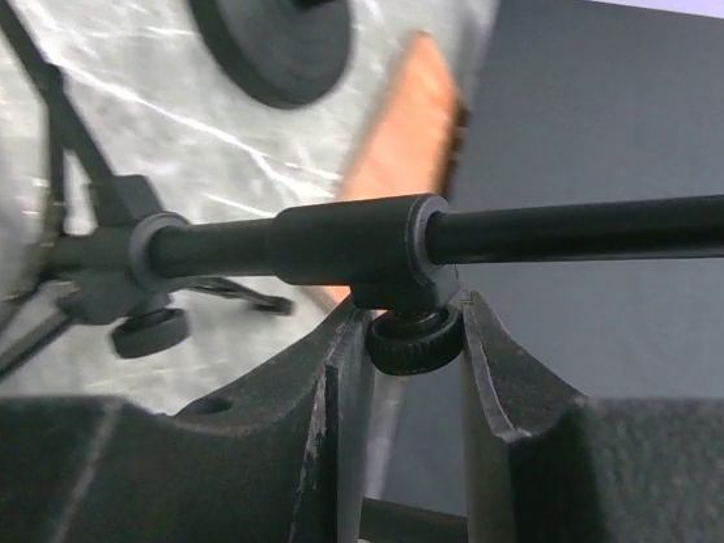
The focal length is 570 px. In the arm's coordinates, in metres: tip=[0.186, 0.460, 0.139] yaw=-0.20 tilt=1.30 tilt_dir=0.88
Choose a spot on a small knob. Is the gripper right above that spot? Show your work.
Small knob: at (413, 338)
Going straight down, the gripper lands at: (125, 300)
Error right in the image ≈ -0.023 m (measured parallel to the ground, though from here the point appears right of the landing spot)
Error up in the image ≈ -0.010 m
Image right, in the arm's axes = (cos(yaw), sin(yaw)) = (cos(-0.20), sin(-0.20)) = (0.980, -0.199)
Image up, in the arm's axes = (-sin(yaw), cos(yaw)) = (0.199, 0.980)
Move = error right × image right + error up × image up = -0.023 × (0.980, -0.199) + (-0.010) × (0.199, 0.980) = (-0.025, -0.005) m
Target = tip + move = (0.186, 0.460) + (-0.025, -0.005) = (0.161, 0.455) m
Distance to move = √((-0.025)² + (-0.005)²) = 0.025 m
Lined up (within 0.02 m)? 0.025 ≥ 0.02, so no
